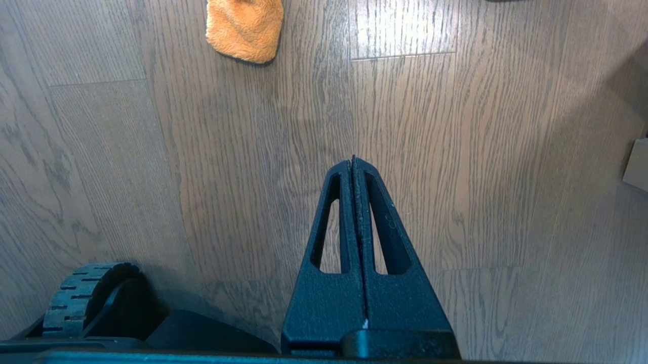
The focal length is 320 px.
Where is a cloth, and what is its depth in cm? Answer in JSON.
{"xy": [245, 28], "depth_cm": 34.9}
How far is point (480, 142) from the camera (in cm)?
42.4
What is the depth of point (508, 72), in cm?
39.3
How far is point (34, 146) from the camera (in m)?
0.436
